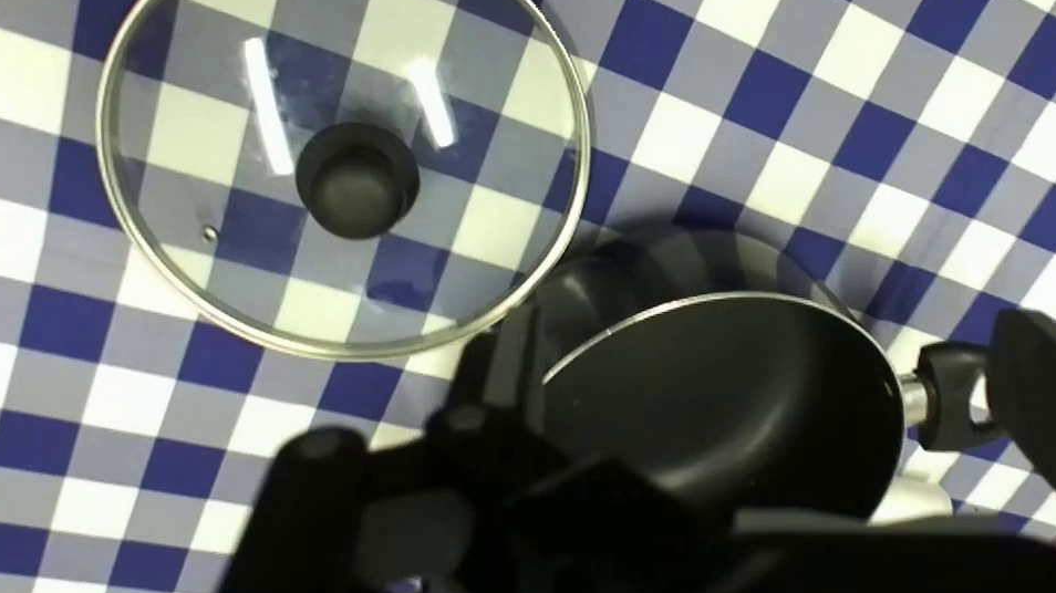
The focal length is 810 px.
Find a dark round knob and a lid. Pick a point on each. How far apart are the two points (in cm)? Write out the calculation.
Dark round knob: pixel (355, 173), depth ≈ 38.6 cm
Lid: pixel (345, 117), depth ≈ 42.3 cm
Gap across the image ≈ 3.6 cm
Depth gap = 42.3 - 38.6 = 3.7 cm
Distance = √(gap across the image² + depth gap²) = √(3.6² + 3.7²) = 5.2 cm
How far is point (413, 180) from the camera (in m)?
0.412
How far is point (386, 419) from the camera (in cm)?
51.7
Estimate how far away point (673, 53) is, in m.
0.444
